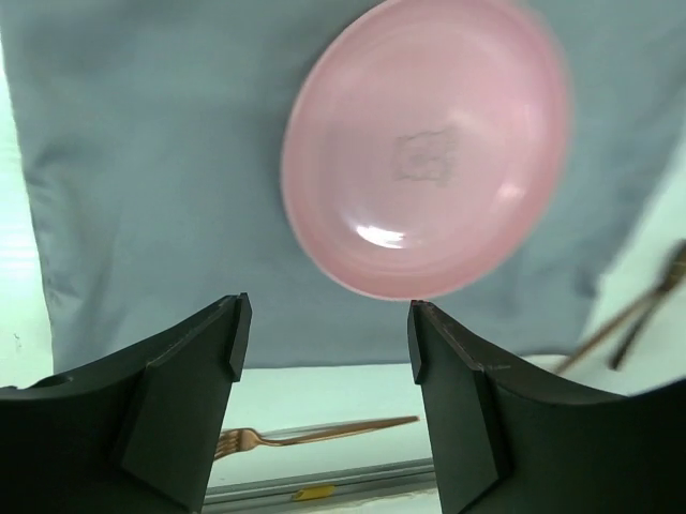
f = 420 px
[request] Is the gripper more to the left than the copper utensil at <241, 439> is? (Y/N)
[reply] N
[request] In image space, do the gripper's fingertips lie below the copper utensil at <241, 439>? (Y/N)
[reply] N.
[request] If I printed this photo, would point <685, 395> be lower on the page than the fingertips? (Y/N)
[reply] Y.
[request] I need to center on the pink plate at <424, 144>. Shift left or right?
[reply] From what I can see, right.
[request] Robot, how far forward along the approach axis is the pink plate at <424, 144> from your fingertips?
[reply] 16.4 cm or so.
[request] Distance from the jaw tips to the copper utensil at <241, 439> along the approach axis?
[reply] 2.8 cm along the approach axis.
